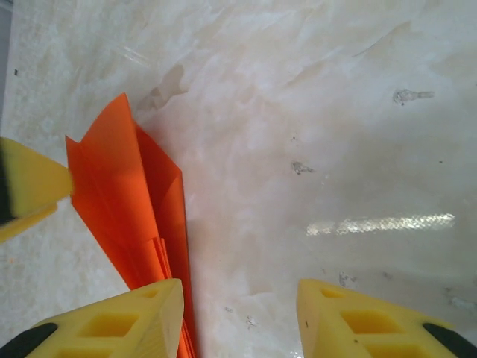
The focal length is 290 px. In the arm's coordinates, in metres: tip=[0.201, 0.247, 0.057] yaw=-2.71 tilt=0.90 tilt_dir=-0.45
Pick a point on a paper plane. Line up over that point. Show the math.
Paper plane: at (127, 201)
Where the gripper would land: (309, 277)
Error right in the picture ≈ -0.107 m
Error up in the picture ≈ 0.040 m
Picture right, in the arm's axes = (cos(yaw), sin(yaw)) = (cos(-2.71), sin(-2.71)) = (-0.908, -0.418)
Picture up, in the arm's axes = (-sin(yaw), cos(yaw)) = (0.418, -0.908)
Move = error right · picture right + error up · picture up = -0.107 · (-0.908, -0.418) + 0.040 · (0.418, -0.908) = (0.114, 0.008) m
Goal = tip + move = (0.201, 0.247) + (0.114, 0.008) = (0.315, 0.255) m
Length of the move = √(0.114² + 0.008²) = 0.114 m
Lined up before the move (within 0.02 m)? 0.114 ≥ 0.02, so no
